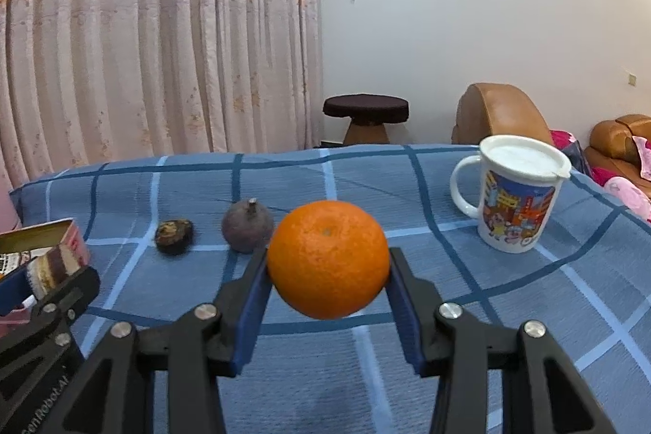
Which of the stool seen at (366, 119) or the orange seen at (328, 258) would a wiper moving downward from the image's top border reach sooner?

the stool

Which way would a fan aimed from the orange seen at (328, 258) at the chestnut seen at (175, 235) push the air, left or right as seen by the camera?

left

If the chestnut seen at (175, 235) were pushed straight away from the orange seen at (328, 258), which way would it move from the camera's view, left or right?

left

Rotate this picture by 180°. Which side is the stool seen at (366, 119) on relative to the fruit seen at (248, 226), right or left?

left

If you crop this photo from the top edge downward, is the stool seen at (366, 119) the last of the two to be cut away, compared with the orange seen at (328, 258)?

no

Reading across the image the way English is read, which one comes earlier, the fruit seen at (248, 226) or the stool seen at (366, 119)?

the fruit

